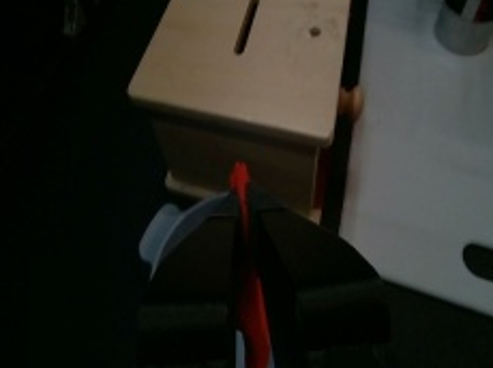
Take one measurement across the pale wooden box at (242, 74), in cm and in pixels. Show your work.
Real span ≈ 15.5 cm
Opposite edges: (143, 58), (337, 90)
Span in the image = √((337 − 143)² + (90 − 58)²) = 197 px
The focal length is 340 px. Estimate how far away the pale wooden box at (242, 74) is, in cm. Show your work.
Distance from the camera = focal length × real span / span in the image = 340 × 15.5 / 197 = 26.8 cm
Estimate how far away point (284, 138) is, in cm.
23.2
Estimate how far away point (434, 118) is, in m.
0.352
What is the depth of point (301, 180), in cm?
27.4
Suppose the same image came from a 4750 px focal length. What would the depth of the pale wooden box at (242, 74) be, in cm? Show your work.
Distance from the camera = focal length × real span / span in the image = 4750 × 15.5 / 197 = 373.7 cm
